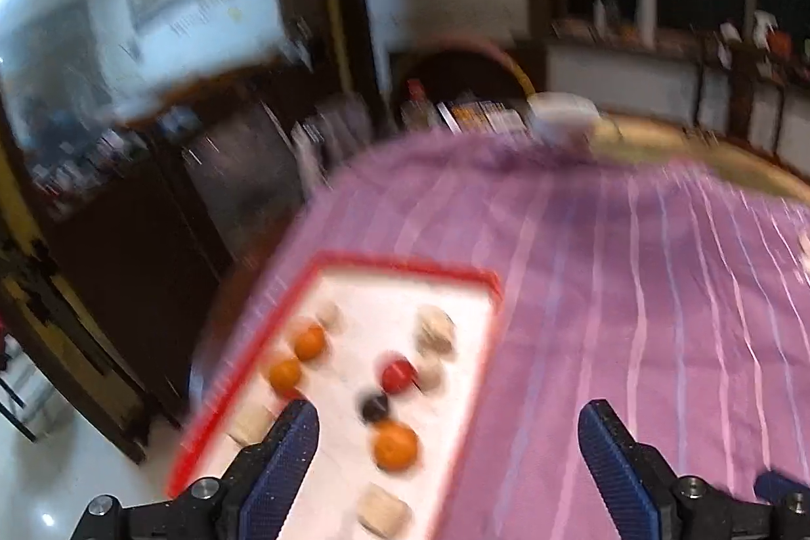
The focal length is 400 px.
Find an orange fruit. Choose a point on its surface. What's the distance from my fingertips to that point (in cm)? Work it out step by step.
Where the fingertips would meet: at (448, 400), depth ≈ 13.1 cm
Orange fruit: at (394, 448), depth ≈ 25.7 cm
Ahead = object depth - fingertip depth = 25.7 - 13.1 = 12.6 cm
Right of the fingertips ≈ -3.7 cm
Down from the fingertips ≈ 6.8 cm
Distance = sqrt(ahead^2 + right^2 + down^2) = sqrt(12.6^2 + (-3.7)^2 + 6.8^2) = 14.8 cm
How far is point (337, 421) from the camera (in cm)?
30.3
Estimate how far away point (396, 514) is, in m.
0.224
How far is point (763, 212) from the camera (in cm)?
47.7
